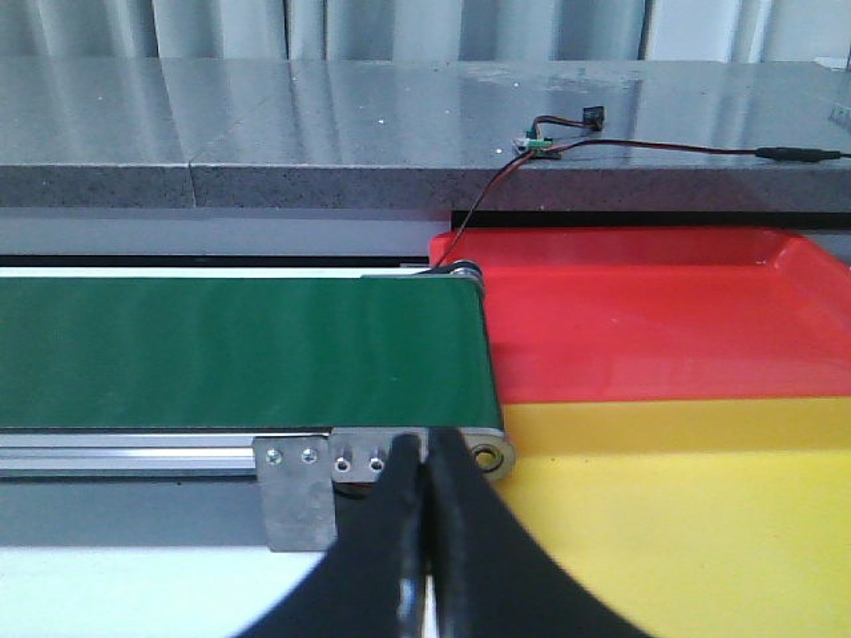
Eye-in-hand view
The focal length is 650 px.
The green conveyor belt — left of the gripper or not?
Yes.
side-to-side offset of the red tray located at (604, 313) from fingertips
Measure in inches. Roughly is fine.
5 inches to the right.
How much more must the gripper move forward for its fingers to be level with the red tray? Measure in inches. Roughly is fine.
15 inches.
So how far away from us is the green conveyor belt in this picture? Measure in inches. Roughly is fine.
13 inches.
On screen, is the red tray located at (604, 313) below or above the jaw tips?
Above.
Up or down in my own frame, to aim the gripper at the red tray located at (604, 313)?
Down.
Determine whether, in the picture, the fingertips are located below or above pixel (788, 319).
Below.
